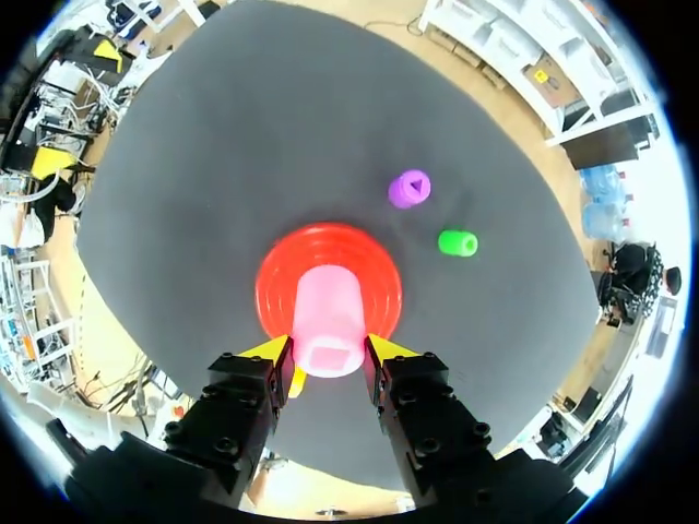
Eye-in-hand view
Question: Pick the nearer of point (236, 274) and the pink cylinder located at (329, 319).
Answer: The pink cylinder located at (329, 319)

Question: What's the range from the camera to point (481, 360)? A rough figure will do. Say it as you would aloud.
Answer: Two hundred eighty-three millimetres

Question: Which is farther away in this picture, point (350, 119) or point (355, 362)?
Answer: Point (350, 119)

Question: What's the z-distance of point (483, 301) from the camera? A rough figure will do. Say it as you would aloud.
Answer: Two hundred seventy-three millimetres

